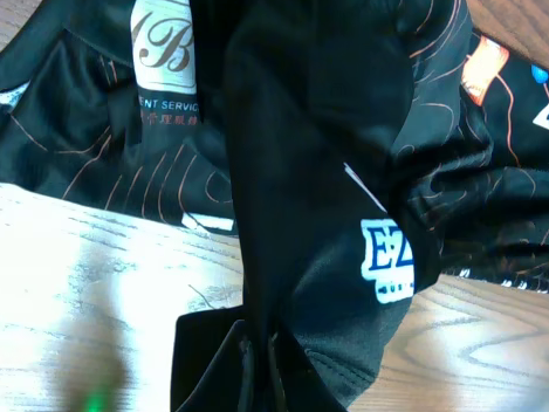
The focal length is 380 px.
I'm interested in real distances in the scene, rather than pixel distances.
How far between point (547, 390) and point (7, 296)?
615 millimetres

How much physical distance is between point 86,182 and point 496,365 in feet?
1.534

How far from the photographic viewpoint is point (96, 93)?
0.177 metres

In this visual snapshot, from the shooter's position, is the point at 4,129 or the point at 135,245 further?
the point at 135,245

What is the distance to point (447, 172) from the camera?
265mm

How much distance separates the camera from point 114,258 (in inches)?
9.30

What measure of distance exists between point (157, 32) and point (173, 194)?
3.77 inches

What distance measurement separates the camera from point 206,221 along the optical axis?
23.8cm

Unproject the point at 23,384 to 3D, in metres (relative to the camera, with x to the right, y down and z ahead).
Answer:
(-0.179, 0.127, 0.262)

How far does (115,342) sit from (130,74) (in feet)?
0.621

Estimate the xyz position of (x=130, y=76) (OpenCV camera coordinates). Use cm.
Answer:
(-6.9, -6.2, 17.9)

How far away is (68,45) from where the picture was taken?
168 mm

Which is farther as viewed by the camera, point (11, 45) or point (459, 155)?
point (459, 155)

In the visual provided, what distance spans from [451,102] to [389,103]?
53 mm

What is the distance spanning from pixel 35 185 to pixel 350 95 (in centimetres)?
16.6

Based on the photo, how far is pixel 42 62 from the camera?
6.65 inches

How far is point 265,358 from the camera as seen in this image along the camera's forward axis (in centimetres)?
8.2

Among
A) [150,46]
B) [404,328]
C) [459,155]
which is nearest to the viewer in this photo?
[150,46]

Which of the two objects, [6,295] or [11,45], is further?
[6,295]

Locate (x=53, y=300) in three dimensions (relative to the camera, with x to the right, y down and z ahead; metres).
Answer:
(-0.142, 0.061, 0.238)

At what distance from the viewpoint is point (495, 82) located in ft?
0.832

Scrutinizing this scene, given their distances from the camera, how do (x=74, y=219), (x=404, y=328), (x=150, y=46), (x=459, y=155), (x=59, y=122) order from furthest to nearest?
(x=404, y=328)
(x=459, y=155)
(x=74, y=219)
(x=59, y=122)
(x=150, y=46)

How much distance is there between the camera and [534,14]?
0.791 feet
